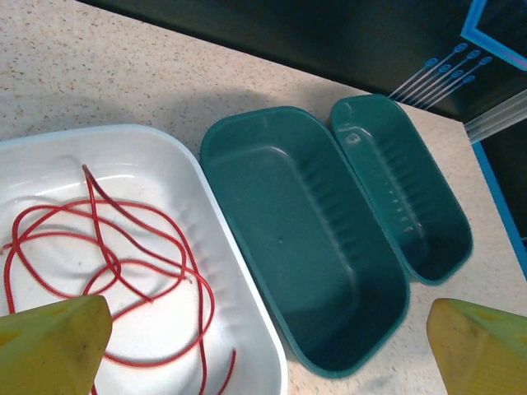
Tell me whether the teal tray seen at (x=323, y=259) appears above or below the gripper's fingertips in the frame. above
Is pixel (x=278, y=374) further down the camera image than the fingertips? yes
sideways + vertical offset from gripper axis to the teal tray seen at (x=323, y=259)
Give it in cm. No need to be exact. 6 to the right and 16 down
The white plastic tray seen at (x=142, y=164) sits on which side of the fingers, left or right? left
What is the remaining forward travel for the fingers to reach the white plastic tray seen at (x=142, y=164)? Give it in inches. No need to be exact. 8
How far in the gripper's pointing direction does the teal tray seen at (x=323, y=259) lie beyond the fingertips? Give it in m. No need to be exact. 0.23
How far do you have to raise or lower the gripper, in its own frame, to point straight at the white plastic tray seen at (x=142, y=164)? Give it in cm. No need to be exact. 3 down
